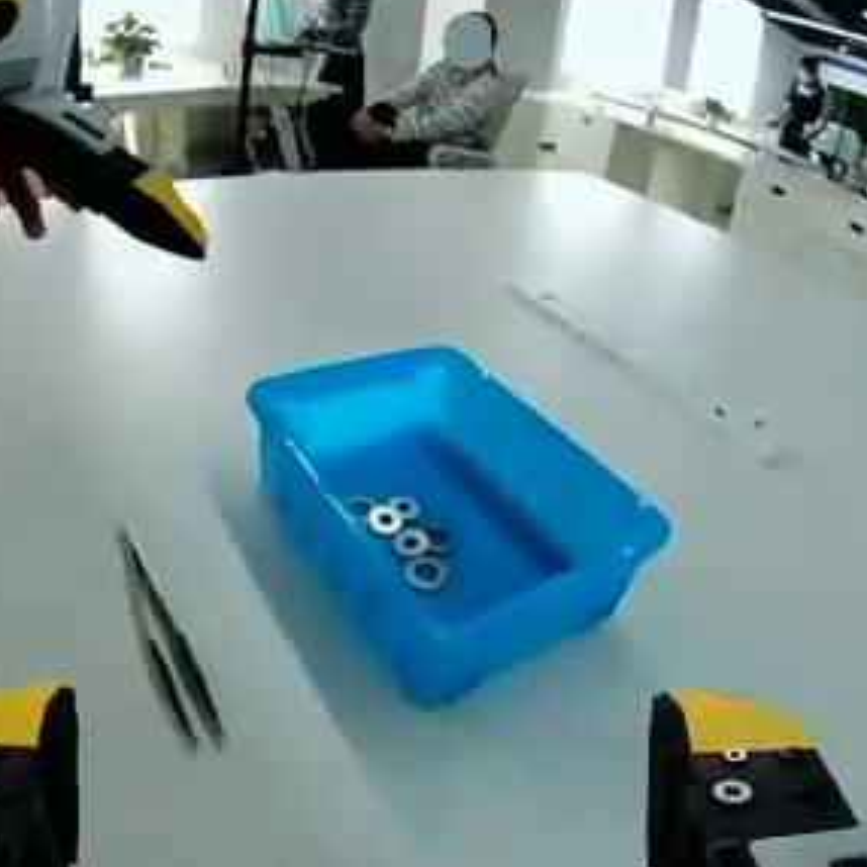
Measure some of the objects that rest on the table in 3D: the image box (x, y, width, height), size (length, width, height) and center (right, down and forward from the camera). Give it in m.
- blue plastic bin: [249, 349, 421, 357]; [0.173, 0.127, 0.053]; [0.004, 0.031, 0.284] m

